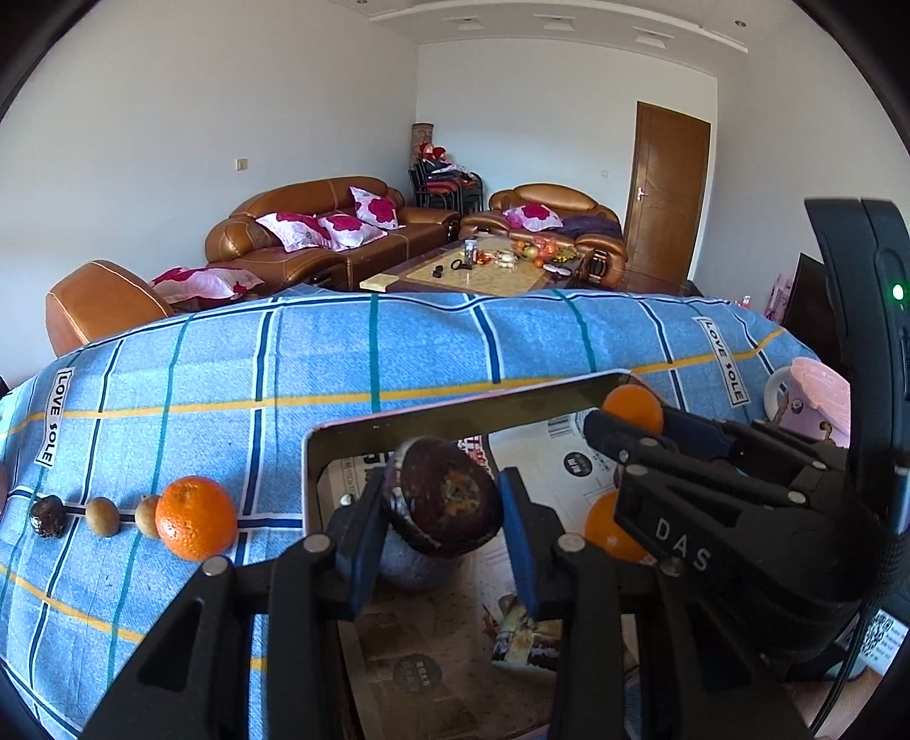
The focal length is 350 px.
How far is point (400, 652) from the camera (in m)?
0.11
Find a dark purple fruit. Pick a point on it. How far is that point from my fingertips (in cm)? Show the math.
Where the fingertips would meet: at (444, 480), depth ≈ 13.1 cm
Dark purple fruit: at (443, 502), depth ≈ 9.8 cm
Ahead = object depth - fingertip depth = 9.8 - 13.1 = -3.3 cm
Right of the fingertips ≈ 0.0 cm
Down from the fingertips ≈ -0.2 cm
Straight-line distance = √(ahead² + right² + down²) = √((-3.3)² + 0.0² + (-0.2)²) = 3.3 cm
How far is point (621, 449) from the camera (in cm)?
12.6
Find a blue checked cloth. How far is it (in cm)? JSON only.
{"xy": [219, 394], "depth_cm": 20.1}
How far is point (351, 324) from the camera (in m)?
0.23
